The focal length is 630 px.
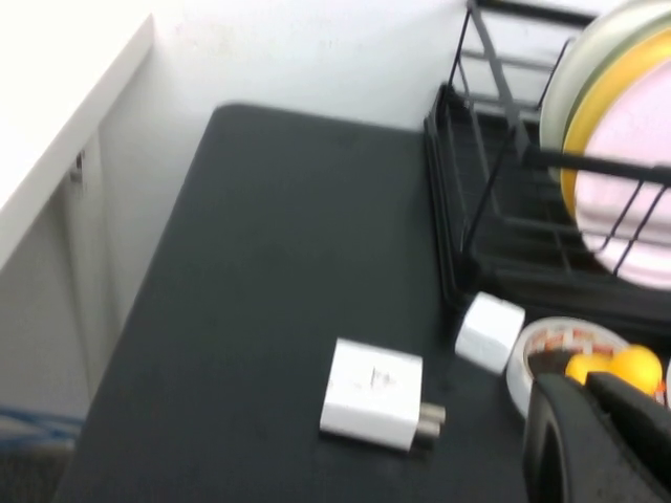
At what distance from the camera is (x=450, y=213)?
0.544m

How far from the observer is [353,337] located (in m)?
0.432

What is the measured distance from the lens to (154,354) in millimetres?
395

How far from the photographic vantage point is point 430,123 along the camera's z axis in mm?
702

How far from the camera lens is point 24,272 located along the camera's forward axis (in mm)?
846

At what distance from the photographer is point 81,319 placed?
89.0 cm

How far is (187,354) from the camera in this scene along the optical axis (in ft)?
1.308

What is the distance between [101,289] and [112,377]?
50.9 centimetres

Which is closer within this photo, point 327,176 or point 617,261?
point 617,261

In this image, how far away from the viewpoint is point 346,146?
2.150 ft

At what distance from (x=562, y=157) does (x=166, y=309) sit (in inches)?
10.81

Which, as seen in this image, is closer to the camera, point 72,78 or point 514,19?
point 72,78

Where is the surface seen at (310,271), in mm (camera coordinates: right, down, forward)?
(-16, 9, 483)

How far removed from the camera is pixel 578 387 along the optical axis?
0.100m

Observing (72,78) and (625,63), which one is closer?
(625,63)

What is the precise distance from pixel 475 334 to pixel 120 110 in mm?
532

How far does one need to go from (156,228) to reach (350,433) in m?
0.569

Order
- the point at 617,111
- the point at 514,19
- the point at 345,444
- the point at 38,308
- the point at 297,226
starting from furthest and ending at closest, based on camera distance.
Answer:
the point at 38,308 → the point at 514,19 → the point at 297,226 → the point at 617,111 → the point at 345,444

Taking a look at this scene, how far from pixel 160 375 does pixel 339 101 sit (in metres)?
0.442

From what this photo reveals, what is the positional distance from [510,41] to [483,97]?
0.222 ft

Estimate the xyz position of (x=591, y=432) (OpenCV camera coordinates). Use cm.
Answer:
(3.3, 2.2, 8.2)

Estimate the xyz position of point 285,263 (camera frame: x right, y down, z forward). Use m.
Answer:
(-0.035, 0.002, 0.487)

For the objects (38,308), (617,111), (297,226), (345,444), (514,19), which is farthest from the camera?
(38,308)
